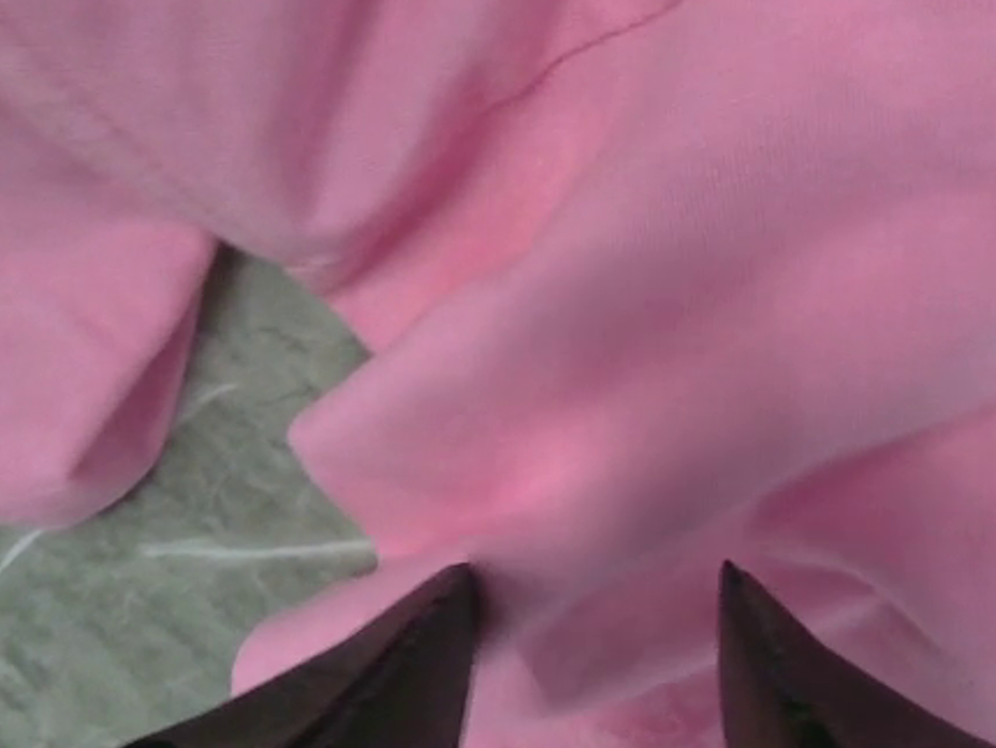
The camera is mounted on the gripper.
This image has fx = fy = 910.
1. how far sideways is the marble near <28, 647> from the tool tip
Left 136 millimeters.
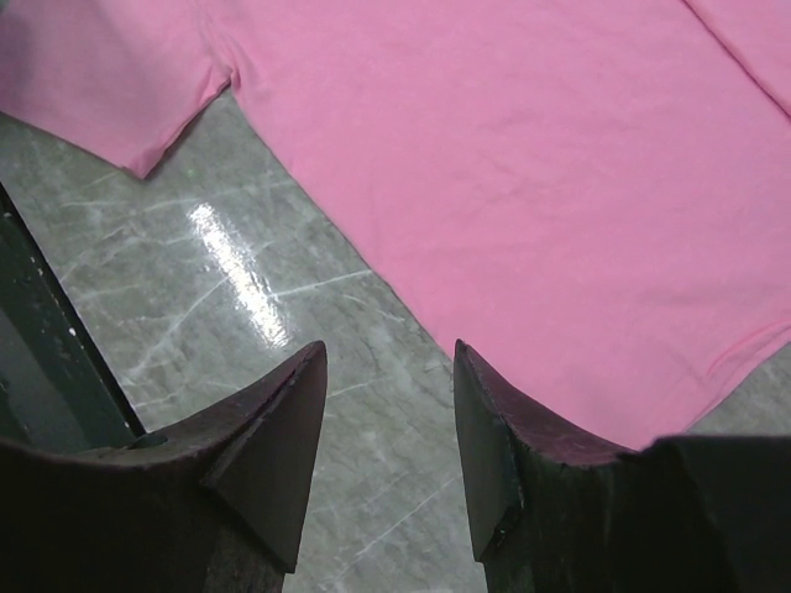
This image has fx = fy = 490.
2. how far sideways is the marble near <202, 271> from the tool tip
Left 142 millimeters.
